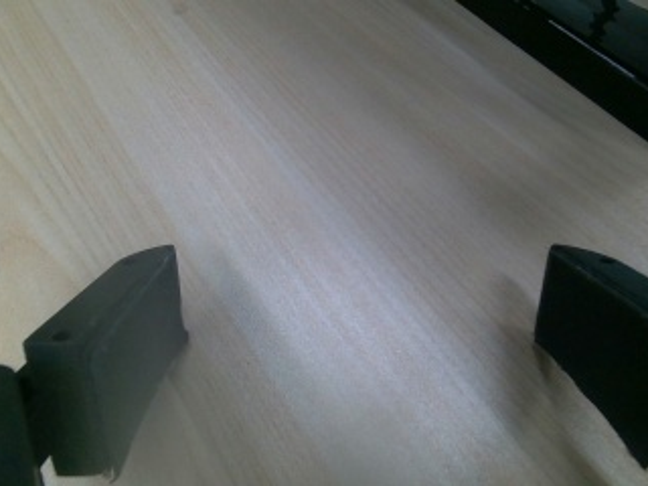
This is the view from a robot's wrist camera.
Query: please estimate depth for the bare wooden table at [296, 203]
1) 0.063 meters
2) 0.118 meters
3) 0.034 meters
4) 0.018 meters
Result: 2
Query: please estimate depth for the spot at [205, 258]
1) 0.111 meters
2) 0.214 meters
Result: 1
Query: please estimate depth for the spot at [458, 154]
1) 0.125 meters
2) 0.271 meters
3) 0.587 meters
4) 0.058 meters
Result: 1
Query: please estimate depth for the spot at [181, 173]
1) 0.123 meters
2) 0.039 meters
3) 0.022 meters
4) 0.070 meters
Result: 1
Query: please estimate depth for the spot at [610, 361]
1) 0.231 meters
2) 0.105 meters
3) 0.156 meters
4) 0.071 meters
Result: 4
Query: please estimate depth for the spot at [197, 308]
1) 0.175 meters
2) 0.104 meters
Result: 2
